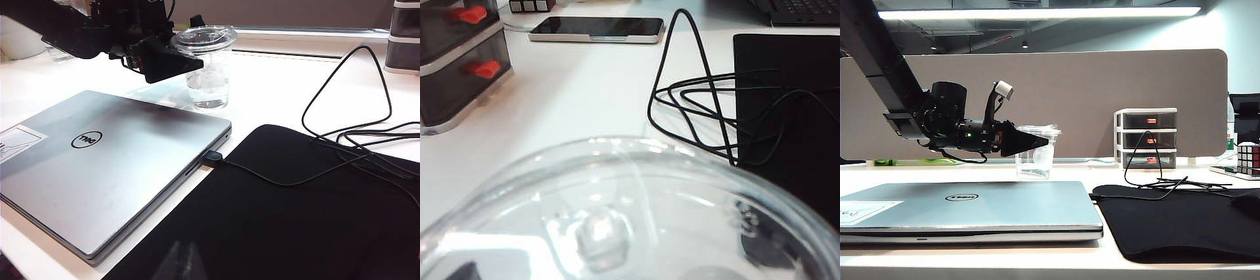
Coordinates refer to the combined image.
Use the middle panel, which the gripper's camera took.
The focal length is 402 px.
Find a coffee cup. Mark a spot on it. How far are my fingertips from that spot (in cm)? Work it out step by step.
Where the fingertips would meet: pixel (634, 277), depth: about 9.5 cm
Coffee cup: pixel (632, 249), depth: about 21.1 cm
Ahead = object depth - fingertip depth = 21.1 - 9.5 = 11.6 cm
Right of the fingertips: about -1.2 cm
Down from the fingertips: about 3.2 cm
Straight-line distance = sqrt(ahead^2 + right^2 + down^2) = sqrt(11.6^2 + (-1.2)^2 + 3.2^2) = 12.1 cm
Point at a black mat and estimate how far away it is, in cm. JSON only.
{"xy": [825, 132], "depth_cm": 30.8}
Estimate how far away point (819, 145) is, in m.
0.294
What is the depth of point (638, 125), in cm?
33.1
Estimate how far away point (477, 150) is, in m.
0.302
